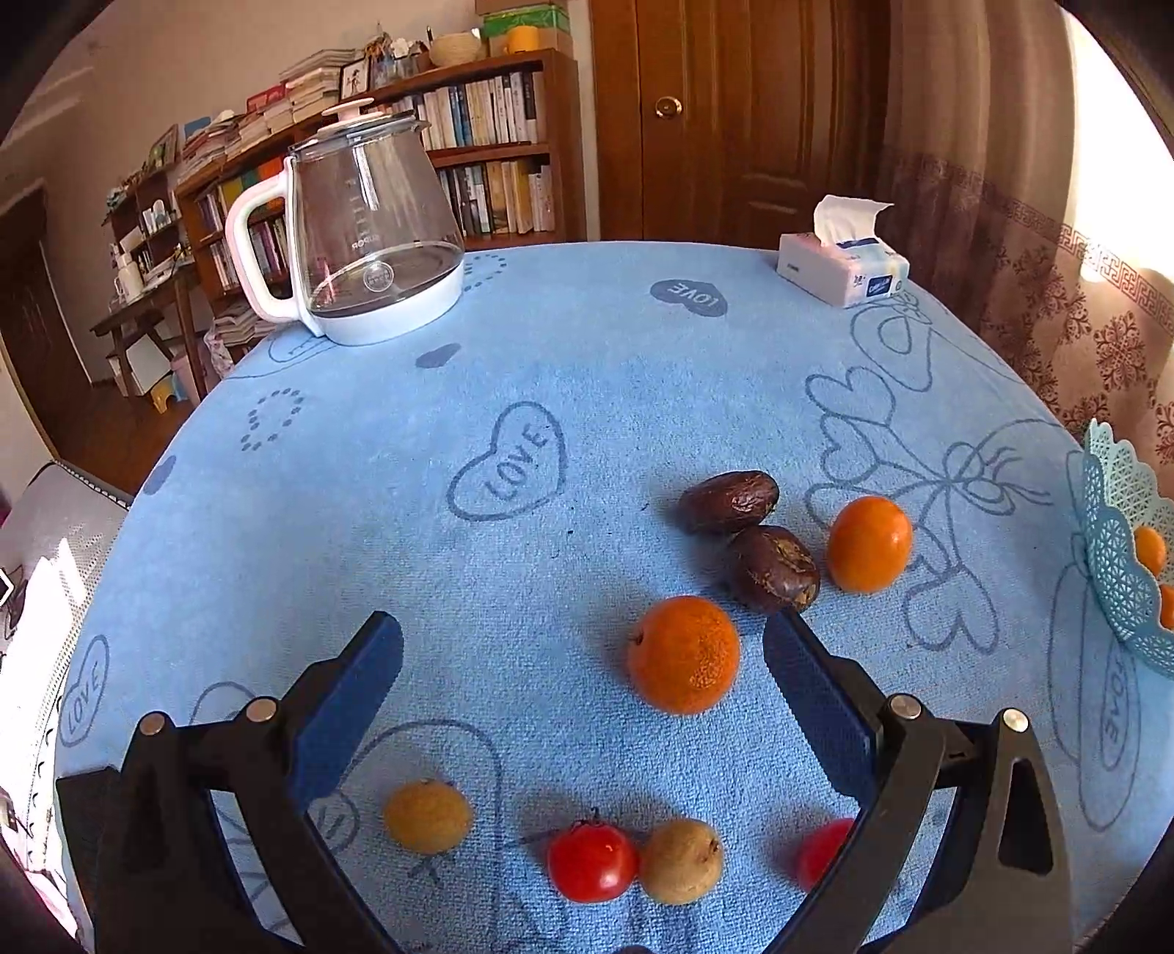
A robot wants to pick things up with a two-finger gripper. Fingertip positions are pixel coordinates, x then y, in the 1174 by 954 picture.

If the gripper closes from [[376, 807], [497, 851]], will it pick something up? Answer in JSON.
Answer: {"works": true}

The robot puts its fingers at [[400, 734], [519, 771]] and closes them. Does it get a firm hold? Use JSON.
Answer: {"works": false, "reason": "misses"}

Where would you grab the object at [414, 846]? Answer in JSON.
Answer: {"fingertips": [[432, 751], [440, 882]]}

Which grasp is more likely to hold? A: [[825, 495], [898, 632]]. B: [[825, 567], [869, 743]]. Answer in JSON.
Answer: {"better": "A", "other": "finger_hits_object"}

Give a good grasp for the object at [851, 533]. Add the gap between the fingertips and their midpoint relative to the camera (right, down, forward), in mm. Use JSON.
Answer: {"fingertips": [[809, 519], [908, 602]], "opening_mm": 60, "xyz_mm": [120, 33, 168]}

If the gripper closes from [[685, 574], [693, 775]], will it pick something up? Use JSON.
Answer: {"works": true}

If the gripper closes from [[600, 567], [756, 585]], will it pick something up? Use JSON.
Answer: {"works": false, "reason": "misses"}

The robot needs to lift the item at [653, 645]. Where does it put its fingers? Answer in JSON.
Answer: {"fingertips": [[602, 635], [754, 697]]}

